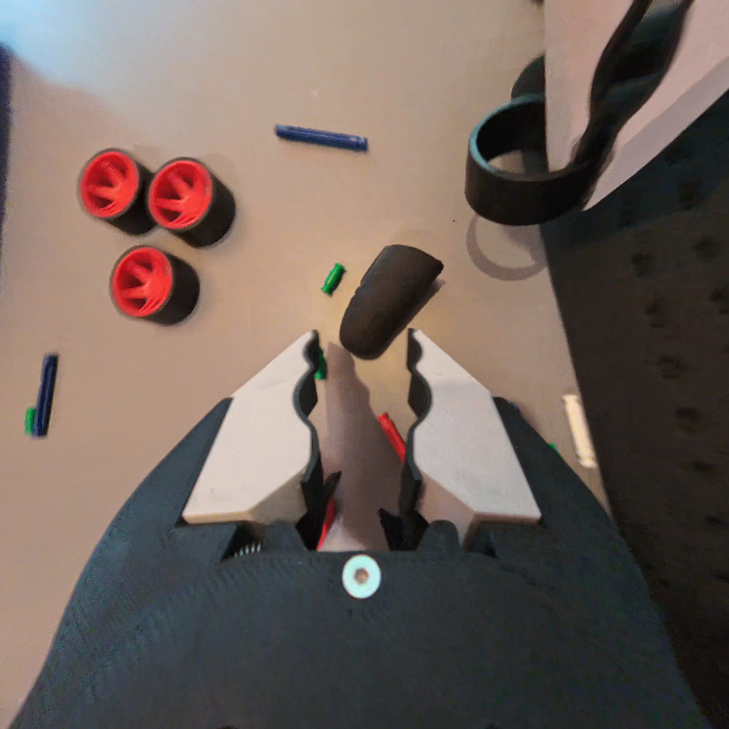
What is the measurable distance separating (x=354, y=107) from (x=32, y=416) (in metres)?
0.28

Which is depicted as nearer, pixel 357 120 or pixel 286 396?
pixel 286 396

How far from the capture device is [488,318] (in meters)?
0.16

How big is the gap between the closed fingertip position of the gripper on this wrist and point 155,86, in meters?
0.22

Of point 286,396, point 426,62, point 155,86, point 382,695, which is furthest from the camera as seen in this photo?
point 155,86

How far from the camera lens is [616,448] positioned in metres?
0.14

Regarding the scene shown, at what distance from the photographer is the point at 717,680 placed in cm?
12.0

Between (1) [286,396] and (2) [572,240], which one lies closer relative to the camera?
(1) [286,396]

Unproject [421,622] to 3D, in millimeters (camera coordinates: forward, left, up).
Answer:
(44, -8, -37)

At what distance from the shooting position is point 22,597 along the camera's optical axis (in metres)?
0.20

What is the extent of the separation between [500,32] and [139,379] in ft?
0.93

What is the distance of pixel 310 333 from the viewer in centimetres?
12.7

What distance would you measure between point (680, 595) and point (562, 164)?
17.3 centimetres

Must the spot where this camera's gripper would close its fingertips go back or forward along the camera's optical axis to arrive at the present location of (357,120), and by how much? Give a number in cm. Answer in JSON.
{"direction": "forward", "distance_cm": 2.2}

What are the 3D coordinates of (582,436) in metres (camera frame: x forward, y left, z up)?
(0.143, -0.102, -0.033)

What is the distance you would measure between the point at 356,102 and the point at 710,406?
0.736 feet

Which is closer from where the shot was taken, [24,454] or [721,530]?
[721,530]

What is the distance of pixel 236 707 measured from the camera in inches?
1.48

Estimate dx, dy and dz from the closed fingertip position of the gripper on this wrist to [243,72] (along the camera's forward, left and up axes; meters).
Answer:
(0.035, 0.074, 0.162)

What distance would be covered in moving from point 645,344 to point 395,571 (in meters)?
0.14

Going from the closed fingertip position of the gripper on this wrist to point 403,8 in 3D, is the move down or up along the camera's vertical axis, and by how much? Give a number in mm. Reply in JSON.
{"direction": "up", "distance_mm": 183}

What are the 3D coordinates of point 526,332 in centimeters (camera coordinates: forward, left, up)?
(15.4, -8.2, 1.6)

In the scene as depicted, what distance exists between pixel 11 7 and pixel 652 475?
0.49 meters

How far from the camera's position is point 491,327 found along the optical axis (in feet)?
0.51

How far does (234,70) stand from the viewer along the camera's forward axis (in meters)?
0.19

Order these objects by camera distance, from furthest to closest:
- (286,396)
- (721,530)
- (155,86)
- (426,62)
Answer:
(155,86) → (426,62) → (721,530) → (286,396)

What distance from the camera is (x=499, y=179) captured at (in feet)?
0.33
